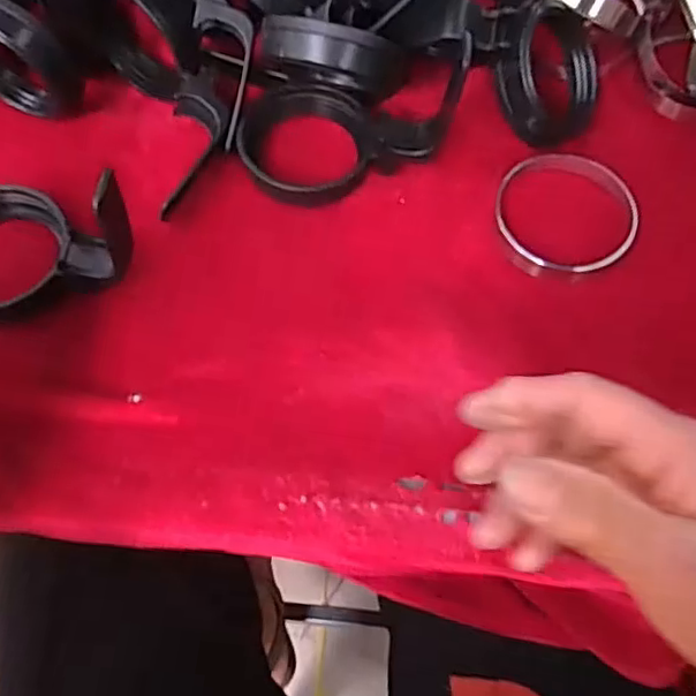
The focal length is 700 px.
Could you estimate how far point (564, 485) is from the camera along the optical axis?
21.3cm

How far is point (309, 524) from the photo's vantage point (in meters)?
0.304

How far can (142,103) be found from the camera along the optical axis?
400mm

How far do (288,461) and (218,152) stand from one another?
0.167 m

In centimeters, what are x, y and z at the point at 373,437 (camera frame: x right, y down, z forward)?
(1.2, 4.1, 32.0)

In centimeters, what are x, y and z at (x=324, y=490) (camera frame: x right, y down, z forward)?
(-1.0, 6.2, 30.8)

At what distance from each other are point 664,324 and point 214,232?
0.229 meters

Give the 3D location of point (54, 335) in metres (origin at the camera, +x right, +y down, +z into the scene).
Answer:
(-0.139, -0.006, 0.333)

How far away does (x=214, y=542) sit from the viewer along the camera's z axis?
30.5cm

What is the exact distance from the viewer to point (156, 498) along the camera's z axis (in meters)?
0.310

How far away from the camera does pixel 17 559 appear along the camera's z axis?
0.370 m

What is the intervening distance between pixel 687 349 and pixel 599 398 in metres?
0.136

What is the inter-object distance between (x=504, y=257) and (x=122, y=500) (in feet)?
0.720

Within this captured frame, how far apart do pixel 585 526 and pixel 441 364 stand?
0.136m

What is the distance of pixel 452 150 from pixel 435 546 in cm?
21.1

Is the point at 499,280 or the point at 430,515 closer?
the point at 430,515

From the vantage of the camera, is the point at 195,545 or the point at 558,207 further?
the point at 558,207

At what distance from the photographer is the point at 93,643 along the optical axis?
360mm

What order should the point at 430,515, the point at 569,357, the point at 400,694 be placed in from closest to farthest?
the point at 430,515
the point at 569,357
the point at 400,694

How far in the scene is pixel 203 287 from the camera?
0.346 m

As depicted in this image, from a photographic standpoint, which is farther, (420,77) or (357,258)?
(420,77)

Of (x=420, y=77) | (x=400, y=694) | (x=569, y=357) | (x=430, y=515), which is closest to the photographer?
(x=430, y=515)

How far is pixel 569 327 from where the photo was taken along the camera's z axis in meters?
0.347
